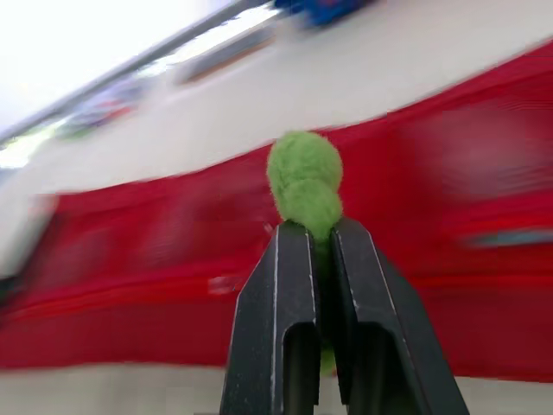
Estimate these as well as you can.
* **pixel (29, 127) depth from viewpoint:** 0.958m
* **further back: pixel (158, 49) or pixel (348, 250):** pixel (158, 49)
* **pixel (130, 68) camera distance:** 0.817m
